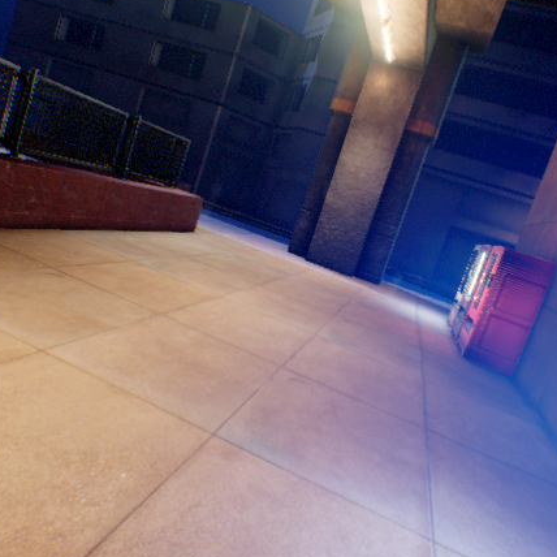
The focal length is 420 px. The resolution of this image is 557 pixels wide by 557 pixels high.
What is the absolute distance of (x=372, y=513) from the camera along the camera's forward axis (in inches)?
104

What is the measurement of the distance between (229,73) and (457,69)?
16.9 m

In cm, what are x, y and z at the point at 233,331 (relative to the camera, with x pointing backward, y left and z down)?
(-495, 50, 60)

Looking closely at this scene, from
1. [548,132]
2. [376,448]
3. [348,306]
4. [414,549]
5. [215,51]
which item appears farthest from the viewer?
[215,51]

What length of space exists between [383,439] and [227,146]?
81.1ft

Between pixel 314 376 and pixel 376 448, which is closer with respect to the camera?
pixel 376 448

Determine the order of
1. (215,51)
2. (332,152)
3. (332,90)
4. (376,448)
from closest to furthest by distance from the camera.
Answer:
(376,448), (332,152), (332,90), (215,51)

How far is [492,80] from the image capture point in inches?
814

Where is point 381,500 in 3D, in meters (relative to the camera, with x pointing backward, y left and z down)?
(-2.78, -0.69, 1.44)

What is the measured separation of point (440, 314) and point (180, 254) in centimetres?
690

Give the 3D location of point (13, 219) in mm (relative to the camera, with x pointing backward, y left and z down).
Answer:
(-6198, 3710, -861)

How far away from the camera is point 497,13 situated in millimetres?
8218

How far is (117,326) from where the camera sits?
4.15 metres

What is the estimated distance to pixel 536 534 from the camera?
2896 mm

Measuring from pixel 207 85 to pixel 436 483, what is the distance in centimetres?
2627

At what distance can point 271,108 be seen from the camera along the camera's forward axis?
26288 millimetres

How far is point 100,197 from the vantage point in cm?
754

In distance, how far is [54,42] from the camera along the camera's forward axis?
28260mm

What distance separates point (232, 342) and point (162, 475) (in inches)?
86.2

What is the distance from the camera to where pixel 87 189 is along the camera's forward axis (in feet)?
23.6

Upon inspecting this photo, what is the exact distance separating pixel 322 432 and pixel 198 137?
2492cm

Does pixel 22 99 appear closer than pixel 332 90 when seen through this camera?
Yes

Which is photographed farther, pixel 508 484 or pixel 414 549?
pixel 508 484
